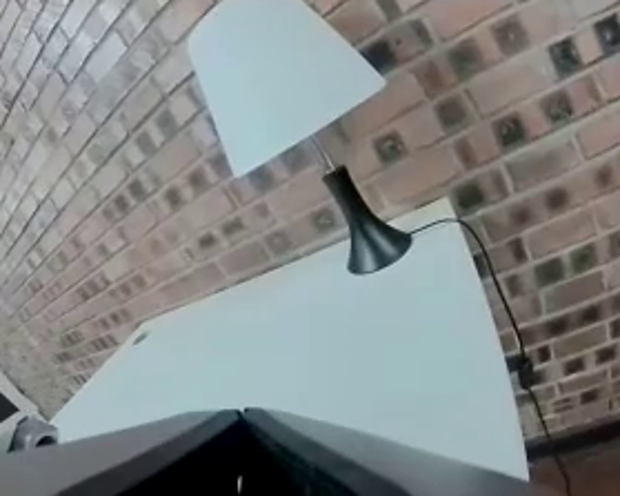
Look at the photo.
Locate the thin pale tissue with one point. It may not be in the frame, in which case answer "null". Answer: null
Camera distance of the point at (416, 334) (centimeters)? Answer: 30.2
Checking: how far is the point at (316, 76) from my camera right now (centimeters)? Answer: 30.9
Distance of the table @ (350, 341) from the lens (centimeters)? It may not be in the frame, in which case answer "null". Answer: 34.5
